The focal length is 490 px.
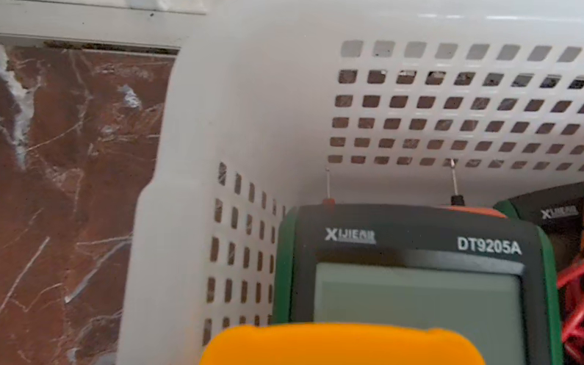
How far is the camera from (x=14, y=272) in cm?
23.3

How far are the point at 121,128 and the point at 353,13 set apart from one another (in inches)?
5.71

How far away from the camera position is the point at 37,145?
0.24 m

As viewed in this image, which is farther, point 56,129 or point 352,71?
point 56,129

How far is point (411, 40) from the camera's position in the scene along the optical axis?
0.502 ft

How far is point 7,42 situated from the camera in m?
0.26

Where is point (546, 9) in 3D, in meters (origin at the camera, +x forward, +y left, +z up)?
(0.144, -0.079, 0.051)

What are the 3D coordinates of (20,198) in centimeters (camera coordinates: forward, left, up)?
(23.9, 12.5, -0.5)

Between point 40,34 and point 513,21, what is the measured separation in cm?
23.3

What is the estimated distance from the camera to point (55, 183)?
0.788ft

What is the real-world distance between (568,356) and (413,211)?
0.07 metres

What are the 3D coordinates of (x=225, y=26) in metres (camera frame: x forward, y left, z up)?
(0.142, 0.019, 0.043)

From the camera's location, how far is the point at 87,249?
235 millimetres

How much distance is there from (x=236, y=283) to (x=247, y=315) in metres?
0.01

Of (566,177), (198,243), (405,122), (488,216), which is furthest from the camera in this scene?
(566,177)

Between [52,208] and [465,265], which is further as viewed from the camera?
[52,208]

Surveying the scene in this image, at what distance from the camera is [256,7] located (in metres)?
0.14

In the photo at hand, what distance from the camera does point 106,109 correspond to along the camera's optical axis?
24.7 centimetres

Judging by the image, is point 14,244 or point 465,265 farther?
point 14,244

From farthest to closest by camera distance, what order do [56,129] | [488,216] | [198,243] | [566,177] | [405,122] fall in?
[56,129], [566,177], [405,122], [488,216], [198,243]

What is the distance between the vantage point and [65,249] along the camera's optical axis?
0.770 feet

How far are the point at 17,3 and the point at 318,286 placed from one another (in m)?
0.23

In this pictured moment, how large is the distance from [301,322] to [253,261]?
2.7cm
